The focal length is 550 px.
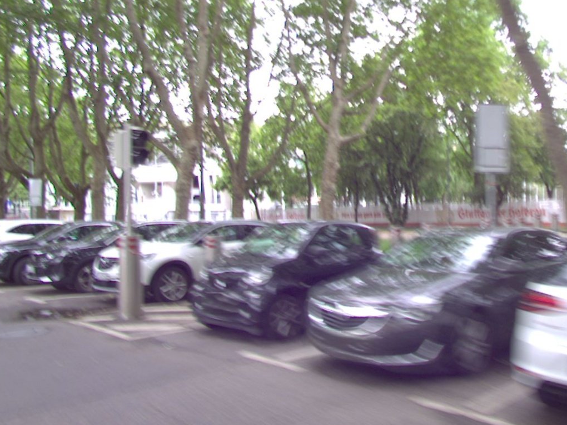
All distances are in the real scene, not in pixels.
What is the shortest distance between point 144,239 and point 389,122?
39.4 m

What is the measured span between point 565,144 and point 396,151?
39.8 metres

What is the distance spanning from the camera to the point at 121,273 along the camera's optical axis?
10.6m

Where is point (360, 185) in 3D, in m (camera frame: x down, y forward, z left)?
(-2.49, 52.02, -7.35)

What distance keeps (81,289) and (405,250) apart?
7.35m

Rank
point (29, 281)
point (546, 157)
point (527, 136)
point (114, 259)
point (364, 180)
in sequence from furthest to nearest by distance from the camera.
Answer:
point (364, 180)
point (546, 157)
point (527, 136)
point (29, 281)
point (114, 259)

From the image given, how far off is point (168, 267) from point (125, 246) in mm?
845

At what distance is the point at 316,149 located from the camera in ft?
203

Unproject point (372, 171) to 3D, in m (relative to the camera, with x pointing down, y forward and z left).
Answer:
(-3.48, 47.90, -7.84)

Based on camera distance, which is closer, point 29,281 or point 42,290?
point 42,290

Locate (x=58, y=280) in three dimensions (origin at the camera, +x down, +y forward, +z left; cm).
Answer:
(139, 1253, 460)

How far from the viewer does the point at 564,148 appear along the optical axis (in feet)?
29.7

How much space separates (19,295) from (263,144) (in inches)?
1850

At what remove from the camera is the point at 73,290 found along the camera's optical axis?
435 inches

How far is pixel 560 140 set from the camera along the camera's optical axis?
357 inches

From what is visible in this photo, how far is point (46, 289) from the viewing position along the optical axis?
11.2m

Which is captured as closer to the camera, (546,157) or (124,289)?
(124,289)

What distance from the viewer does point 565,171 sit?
29.8 ft

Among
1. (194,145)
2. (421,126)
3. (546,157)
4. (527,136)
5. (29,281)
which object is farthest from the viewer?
(546,157)

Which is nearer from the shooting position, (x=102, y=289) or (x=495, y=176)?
(x=102, y=289)

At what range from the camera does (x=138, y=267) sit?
9.15 m

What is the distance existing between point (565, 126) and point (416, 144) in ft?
126

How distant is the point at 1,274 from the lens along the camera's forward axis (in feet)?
46.6
